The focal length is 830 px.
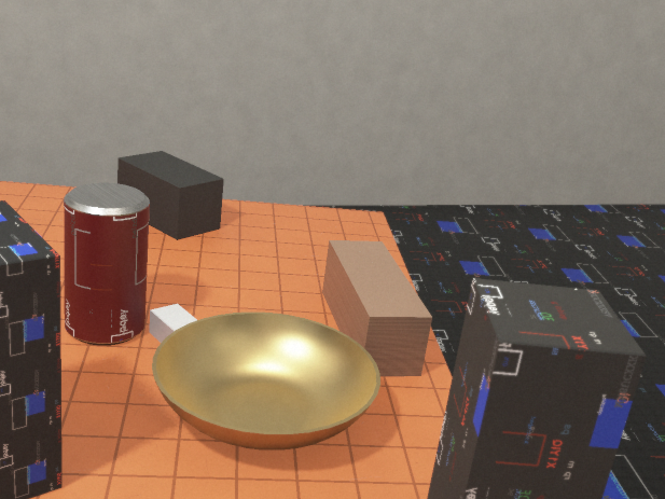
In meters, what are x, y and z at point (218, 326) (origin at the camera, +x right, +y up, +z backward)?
(-0.092, -0.062, -0.673)

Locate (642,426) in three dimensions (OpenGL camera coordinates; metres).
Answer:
(0.792, -0.451, -2.095)

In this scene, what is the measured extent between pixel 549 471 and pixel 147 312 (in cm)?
44.3

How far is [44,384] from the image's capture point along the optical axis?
492 mm

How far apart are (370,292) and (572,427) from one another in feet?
1.079

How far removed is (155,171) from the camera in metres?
0.917

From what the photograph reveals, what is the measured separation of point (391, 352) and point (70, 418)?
0.257 metres

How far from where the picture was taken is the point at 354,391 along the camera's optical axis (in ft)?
2.081

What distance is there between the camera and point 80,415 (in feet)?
1.972

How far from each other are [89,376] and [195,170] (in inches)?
13.62

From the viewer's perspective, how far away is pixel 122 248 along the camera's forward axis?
65.8cm

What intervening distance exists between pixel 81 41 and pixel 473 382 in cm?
261.3

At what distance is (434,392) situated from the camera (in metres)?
0.685

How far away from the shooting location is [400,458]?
1.963 ft

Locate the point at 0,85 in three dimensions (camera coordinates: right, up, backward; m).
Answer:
(-1.081, 0.534, -2.730)

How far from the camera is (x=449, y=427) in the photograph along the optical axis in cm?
45.9

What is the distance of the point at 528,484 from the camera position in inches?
16.20

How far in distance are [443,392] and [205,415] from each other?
20.0 centimetres
